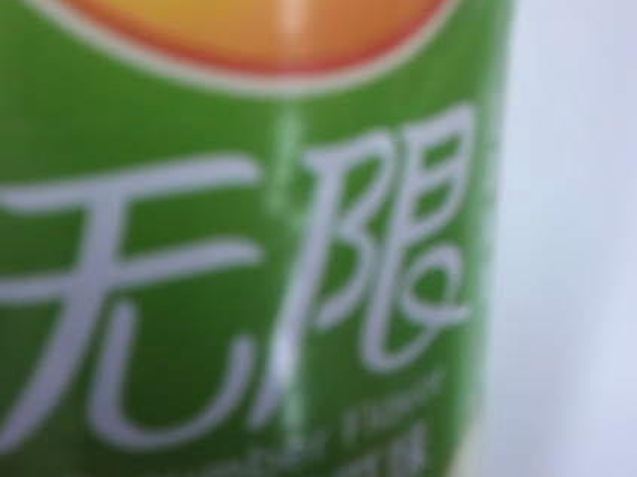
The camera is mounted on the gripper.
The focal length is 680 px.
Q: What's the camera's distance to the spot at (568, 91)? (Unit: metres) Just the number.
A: 0.121
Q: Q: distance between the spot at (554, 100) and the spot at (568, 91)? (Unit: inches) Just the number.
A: 0.1
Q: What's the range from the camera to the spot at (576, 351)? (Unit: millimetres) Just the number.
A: 131
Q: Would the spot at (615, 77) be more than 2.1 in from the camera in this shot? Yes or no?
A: Yes
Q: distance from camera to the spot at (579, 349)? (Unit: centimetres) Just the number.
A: 13.1
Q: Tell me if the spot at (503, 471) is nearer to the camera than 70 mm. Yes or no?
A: No
